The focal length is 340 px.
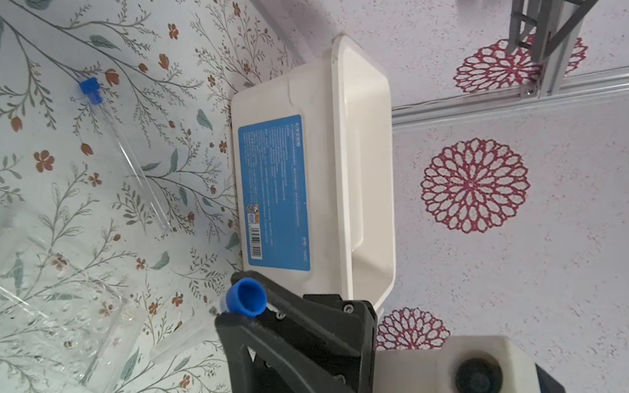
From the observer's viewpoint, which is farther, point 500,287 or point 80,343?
point 500,287

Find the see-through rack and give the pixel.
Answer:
(45, 312)

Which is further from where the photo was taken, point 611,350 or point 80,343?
point 611,350

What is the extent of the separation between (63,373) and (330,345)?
244 millimetres

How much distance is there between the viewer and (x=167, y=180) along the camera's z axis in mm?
368

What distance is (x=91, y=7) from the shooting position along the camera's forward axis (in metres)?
0.295

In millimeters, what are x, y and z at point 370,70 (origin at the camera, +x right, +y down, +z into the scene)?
(70, -162, 508)

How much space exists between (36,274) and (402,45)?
2.296 feet

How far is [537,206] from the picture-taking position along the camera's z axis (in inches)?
31.63

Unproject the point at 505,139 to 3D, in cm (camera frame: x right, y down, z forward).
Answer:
(41.2, -11.4, 85.6)

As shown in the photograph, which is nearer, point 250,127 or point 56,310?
point 56,310

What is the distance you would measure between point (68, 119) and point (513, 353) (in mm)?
339

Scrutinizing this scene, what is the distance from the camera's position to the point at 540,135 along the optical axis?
0.832 metres

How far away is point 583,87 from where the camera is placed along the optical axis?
0.800 meters

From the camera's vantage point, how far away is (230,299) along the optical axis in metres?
0.141

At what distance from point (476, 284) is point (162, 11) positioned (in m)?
0.779

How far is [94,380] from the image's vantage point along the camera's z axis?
273mm

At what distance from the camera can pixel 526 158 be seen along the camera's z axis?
832 mm

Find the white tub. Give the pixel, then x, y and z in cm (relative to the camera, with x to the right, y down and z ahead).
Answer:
(361, 83), at (6.6, -16.2, 55.8)
